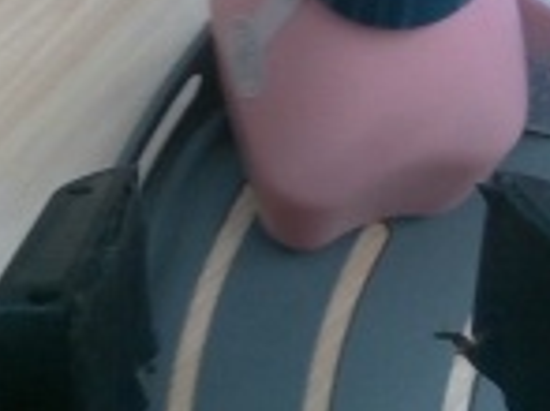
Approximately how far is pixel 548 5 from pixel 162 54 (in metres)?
0.126

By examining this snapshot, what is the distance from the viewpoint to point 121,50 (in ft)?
0.884

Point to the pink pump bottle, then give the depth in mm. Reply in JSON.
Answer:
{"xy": [383, 80], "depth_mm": 158}

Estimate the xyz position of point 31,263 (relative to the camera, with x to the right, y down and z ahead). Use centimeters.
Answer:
(-2.5, 0.6, 8.3)

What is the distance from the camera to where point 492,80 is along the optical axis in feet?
0.564

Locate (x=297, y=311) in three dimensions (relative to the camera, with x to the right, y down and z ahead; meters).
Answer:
(0.006, 0.032, 0.245)

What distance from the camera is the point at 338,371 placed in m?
0.240

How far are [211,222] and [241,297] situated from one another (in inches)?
0.99

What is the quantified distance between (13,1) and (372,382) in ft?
0.570

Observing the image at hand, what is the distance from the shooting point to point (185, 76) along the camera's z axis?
0.746ft

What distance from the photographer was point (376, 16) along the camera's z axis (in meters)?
0.145

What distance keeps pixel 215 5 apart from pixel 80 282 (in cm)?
12.1

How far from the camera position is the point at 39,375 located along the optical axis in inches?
2.94

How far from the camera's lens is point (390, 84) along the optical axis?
0.521ft

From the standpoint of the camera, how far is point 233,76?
0.181 m
